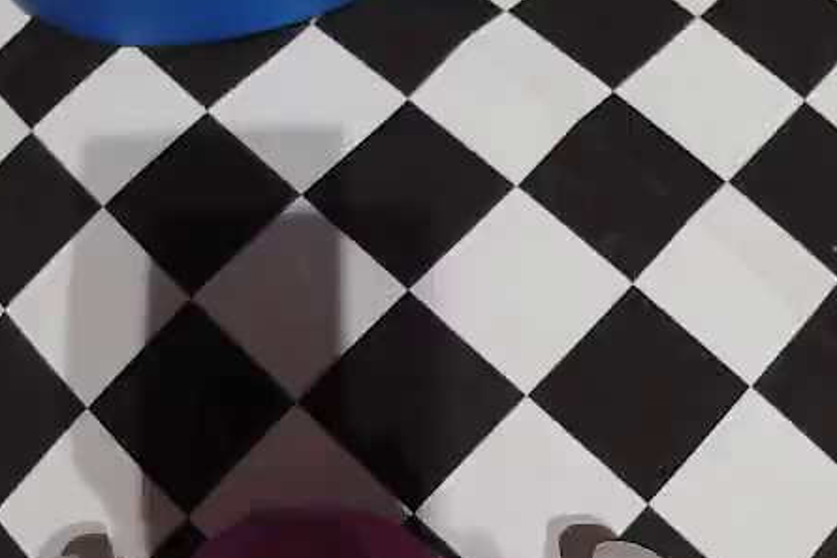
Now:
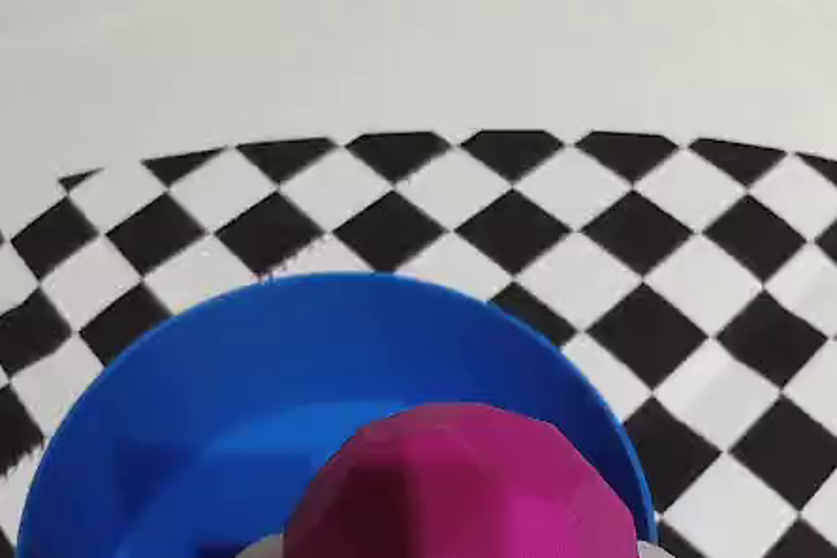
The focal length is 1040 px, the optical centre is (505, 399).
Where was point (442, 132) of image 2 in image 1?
out of view
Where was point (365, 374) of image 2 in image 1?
out of view
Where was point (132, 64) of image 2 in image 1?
out of view
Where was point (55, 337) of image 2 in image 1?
out of view
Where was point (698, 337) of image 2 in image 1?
out of view
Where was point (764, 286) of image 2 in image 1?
out of view
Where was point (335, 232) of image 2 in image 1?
out of view
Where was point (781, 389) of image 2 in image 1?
out of view
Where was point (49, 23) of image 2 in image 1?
out of view
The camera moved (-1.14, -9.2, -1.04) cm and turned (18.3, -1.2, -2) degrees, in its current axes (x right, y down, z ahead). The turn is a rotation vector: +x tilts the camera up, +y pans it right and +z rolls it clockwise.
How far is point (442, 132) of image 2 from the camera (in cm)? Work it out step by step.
In image 1: out of view, so can't triangulate
Depth ~ 24.8 cm
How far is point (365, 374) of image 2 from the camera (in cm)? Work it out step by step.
In image 1: out of view, so can't triangulate
Depth ~ 19.9 cm
